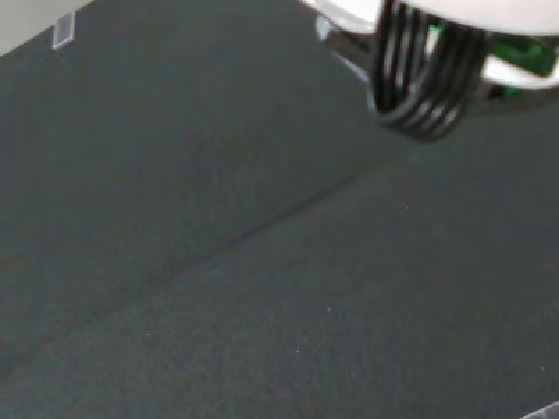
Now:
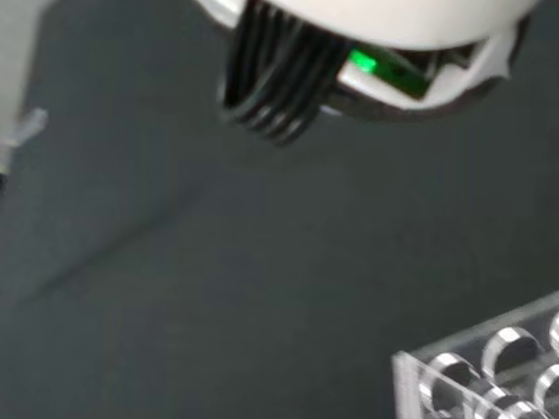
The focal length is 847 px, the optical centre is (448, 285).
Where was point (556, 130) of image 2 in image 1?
[449, 261]
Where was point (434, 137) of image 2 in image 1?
[315, 267]
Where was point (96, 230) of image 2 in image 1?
out of view
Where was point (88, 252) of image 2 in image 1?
out of view
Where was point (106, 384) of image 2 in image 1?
out of view
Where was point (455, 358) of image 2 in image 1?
out of view
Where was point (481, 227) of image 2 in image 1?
[373, 362]
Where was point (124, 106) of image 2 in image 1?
out of view
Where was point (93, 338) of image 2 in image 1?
out of view
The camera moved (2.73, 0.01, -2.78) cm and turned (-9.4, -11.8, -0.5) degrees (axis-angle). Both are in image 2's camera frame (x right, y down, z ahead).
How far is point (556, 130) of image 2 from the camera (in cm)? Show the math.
In image 1: (449, 261)
Lens distortion: small
Corrected for the turn = (449, 261) rotated by (9.4, 11.8, 0.5) degrees = (629, 118)
Disparity in x = 629 - 556 = 73 px
Pixels from centre = 629 - 448 = 181 px
Depth = (focal length * move right - pixels from centre * move ahead) / disparity = (847 * 2.73 - 181 * (-2.78)) / 73 = (2312.31 - (-503.18)) / 73 = 2815.49 / 73 = 38.6 cm
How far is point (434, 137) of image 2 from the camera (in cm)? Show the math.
In image 1: (315, 267)
Lens distortion: small
Corrected for the turn = (315, 267) rotated by (9.4, 11.8, 0.5) degrees = (491, 126)
Disparity in x = 491 - 434 = 57 px
Pixels from centre = 491 - 448 = 43 px
Depth = (focal length * move right - pixels from centre * move ahead) / disparity = (847 * 2.73 - 43 * (-2.78)) / 57 = (2312.31 - (-119.54)) / 57 = 2431.85 / 57 = 42.7 cm
